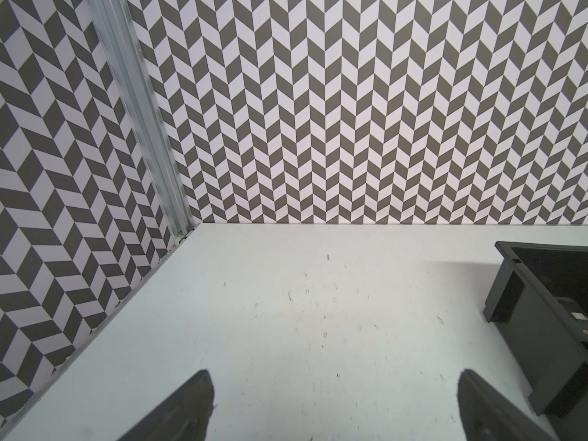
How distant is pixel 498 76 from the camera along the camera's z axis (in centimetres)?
36.9

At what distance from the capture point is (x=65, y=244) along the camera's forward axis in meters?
0.327

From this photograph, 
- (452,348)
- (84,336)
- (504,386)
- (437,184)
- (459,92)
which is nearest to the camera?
(504,386)

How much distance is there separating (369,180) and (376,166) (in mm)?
27

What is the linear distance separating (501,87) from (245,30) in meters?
0.409

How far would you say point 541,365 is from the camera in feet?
0.571

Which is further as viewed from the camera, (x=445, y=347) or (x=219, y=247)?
(x=219, y=247)

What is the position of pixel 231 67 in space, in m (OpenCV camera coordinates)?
(-0.093, -0.222, 0.413)

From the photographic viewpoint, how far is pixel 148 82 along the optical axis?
42.6 cm

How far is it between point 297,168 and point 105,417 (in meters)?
0.391

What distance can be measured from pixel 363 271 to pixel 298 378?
164mm

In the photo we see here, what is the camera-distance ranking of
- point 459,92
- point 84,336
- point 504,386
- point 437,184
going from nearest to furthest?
point 504,386, point 84,336, point 459,92, point 437,184

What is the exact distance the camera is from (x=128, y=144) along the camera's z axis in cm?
42.0

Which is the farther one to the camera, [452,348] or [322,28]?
[322,28]

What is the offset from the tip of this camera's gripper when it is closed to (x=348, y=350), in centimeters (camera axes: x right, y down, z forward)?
(4.3, 6.5, 14.1)

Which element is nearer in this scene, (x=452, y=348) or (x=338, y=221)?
(x=452, y=348)

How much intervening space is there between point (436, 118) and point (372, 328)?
354mm

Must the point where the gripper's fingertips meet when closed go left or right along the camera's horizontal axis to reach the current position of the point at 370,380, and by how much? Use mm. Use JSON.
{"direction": "right", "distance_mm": 57}

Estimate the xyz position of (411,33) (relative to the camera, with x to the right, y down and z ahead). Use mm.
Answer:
(176, -260, 363)

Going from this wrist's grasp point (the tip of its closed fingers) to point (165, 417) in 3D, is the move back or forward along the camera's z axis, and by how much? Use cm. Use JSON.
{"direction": "back", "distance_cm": 2.3}

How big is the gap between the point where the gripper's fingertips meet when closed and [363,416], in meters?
0.137

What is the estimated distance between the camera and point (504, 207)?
1.465ft

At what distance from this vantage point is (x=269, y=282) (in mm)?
331

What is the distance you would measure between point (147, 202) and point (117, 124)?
0.115m

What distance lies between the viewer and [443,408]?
0.589 ft

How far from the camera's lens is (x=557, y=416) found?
157mm

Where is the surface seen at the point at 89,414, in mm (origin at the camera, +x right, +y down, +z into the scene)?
(-169, 152, 218)
